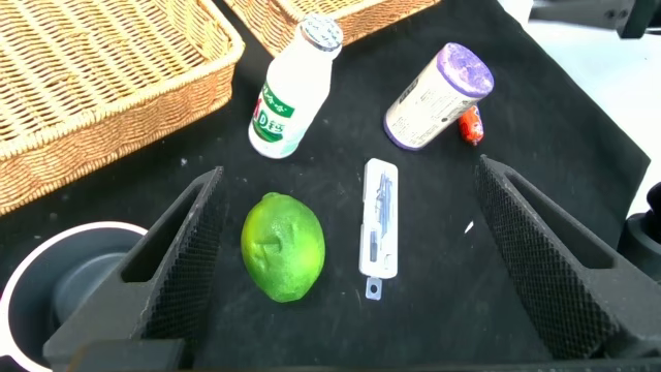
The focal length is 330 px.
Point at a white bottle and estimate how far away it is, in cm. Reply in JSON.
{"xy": [286, 92], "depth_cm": 25.2}
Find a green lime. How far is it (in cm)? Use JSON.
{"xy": [283, 248], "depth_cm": 24.0}
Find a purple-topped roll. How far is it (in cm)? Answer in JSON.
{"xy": [436, 95], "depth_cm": 33.5}
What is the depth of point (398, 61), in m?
0.474
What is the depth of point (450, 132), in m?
0.454
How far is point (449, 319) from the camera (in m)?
0.333
